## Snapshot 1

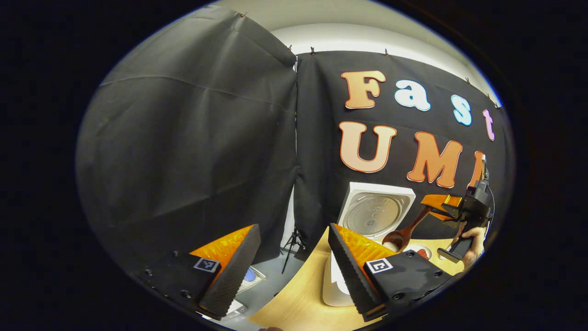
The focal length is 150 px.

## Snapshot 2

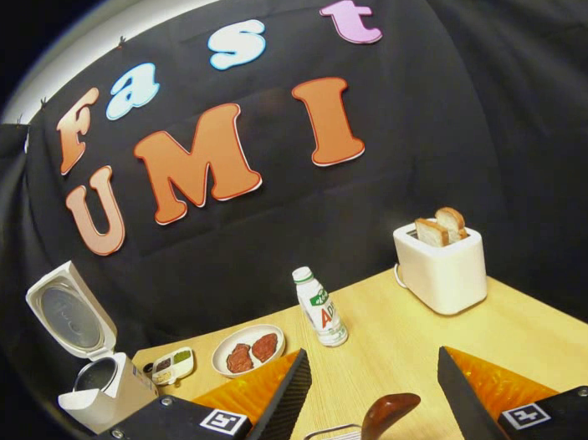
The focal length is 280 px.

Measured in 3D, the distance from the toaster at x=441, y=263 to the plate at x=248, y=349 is 49 centimetres.
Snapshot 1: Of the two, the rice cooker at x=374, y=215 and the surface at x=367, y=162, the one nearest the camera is the rice cooker at x=374, y=215.
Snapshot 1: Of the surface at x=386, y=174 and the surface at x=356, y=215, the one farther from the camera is the surface at x=386, y=174.
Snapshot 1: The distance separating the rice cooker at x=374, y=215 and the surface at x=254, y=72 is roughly 80 centimetres.
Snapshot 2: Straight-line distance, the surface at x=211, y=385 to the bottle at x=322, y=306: 34 centimetres.
